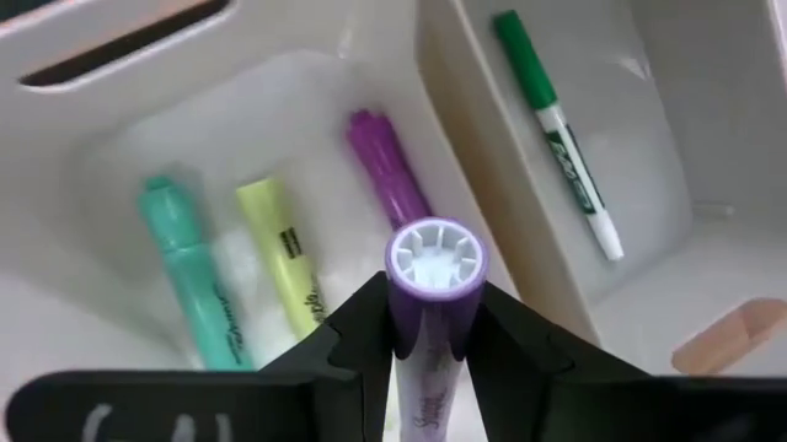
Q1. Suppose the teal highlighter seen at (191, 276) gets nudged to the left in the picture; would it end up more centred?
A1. no

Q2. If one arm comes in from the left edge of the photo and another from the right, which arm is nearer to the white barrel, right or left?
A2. right

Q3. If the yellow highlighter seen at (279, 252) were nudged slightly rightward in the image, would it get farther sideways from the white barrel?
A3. no

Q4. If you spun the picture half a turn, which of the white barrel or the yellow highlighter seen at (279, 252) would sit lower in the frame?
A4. the white barrel

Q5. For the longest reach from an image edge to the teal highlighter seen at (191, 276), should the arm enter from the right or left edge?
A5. right

